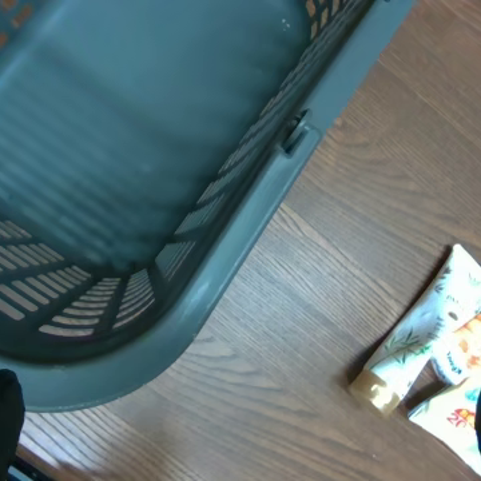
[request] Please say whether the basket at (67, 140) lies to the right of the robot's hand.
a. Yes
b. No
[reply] b
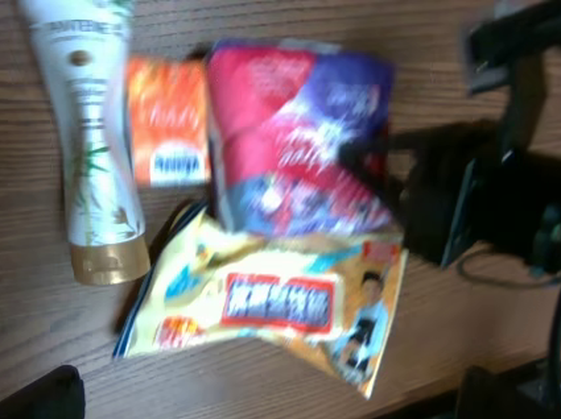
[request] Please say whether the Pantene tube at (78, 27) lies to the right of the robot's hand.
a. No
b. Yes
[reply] a
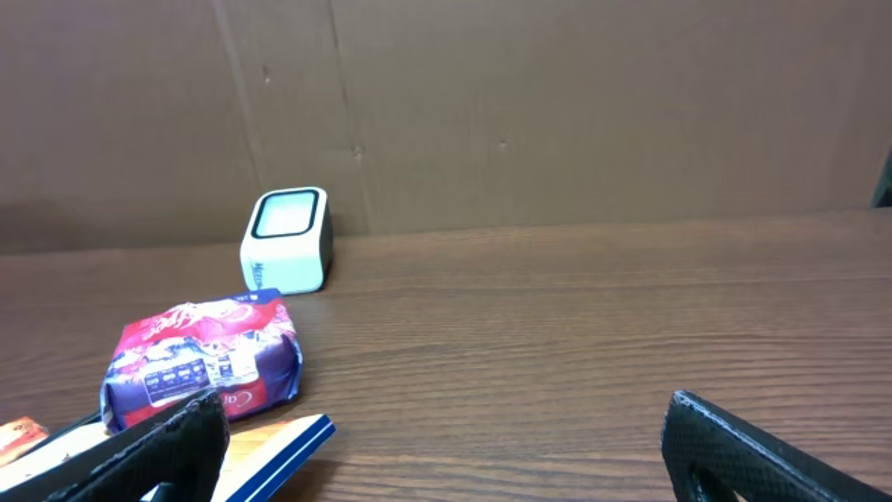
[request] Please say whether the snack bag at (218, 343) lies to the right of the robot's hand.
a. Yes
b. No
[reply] b
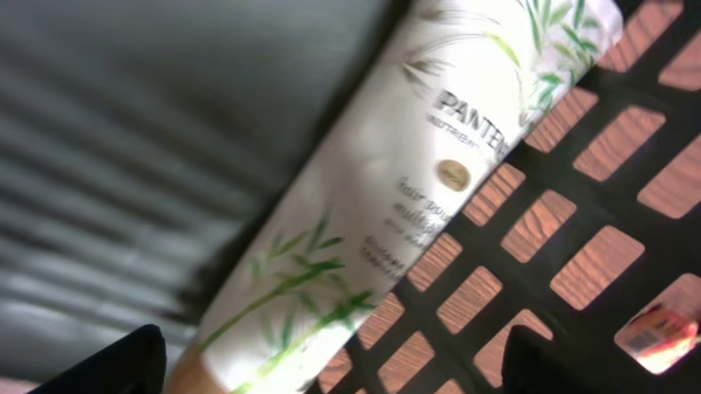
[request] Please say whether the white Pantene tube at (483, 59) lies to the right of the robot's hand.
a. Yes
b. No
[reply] a
